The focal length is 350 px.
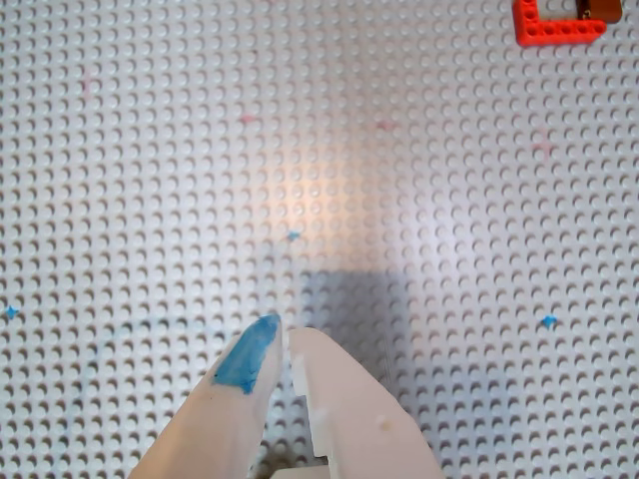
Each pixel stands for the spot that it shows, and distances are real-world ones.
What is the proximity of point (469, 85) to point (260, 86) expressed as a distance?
14.3 centimetres

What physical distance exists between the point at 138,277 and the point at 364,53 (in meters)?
0.218

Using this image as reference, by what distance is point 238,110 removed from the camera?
0.237 m

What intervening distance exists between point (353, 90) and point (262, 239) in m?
0.119

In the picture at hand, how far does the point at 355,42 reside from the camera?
9.31 inches

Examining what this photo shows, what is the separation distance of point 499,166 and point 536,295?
0.300ft

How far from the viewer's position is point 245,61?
0.778 ft

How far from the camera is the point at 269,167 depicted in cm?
23.5

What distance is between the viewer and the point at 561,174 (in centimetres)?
23.9

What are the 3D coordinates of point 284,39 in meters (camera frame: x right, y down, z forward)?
(-0.005, -0.152, 0.237)

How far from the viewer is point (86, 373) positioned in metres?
0.237

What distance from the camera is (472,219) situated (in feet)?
0.768

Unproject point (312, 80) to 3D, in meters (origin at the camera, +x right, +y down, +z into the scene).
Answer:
(0.014, -0.123, 0.235)

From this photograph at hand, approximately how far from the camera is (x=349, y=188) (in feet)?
0.767

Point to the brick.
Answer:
[597,9]
